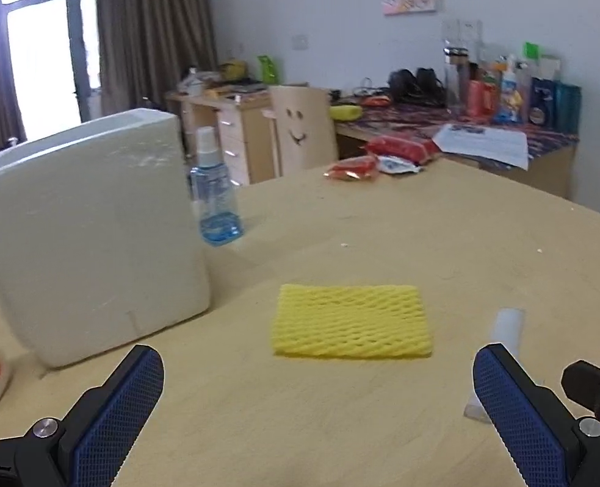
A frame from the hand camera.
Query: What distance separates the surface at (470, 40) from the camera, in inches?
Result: 42.2
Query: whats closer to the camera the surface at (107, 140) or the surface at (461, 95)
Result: surface at (107, 140)
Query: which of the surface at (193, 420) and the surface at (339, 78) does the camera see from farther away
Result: surface at (339, 78)
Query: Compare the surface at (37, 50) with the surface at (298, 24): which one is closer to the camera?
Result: surface at (298, 24)
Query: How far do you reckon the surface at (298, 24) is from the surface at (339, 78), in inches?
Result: 19.9
